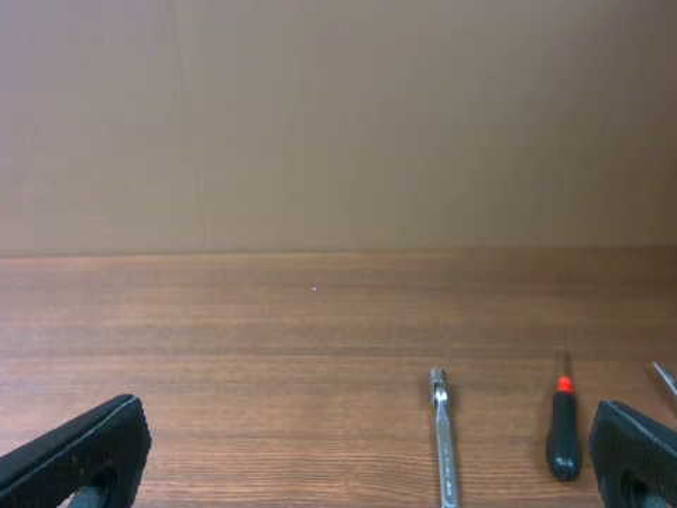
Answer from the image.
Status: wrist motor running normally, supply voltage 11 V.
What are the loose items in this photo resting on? They are resting on a brown wooden surface.
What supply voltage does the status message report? The reported supply voltage is 11 V.
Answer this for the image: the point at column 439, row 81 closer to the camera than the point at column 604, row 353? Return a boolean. False
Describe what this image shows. A gripper's two dark fingers frame a wooden surface with a silver wrench-like tool, a black and red screwdriver and part of another metal object towards the right, with a plain beige wall-like background behind.
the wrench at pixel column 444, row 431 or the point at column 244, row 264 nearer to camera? It's the wrench at pixel column 444, row 431.
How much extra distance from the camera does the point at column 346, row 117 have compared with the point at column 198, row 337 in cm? Roughly 10.4cm farther from the camera.
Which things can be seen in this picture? A silver wrench-like tool, a screwdriver with a black handle and red collar, part of a silver metal object at the right edge, and two dark gripper fingers on a wooden surface.
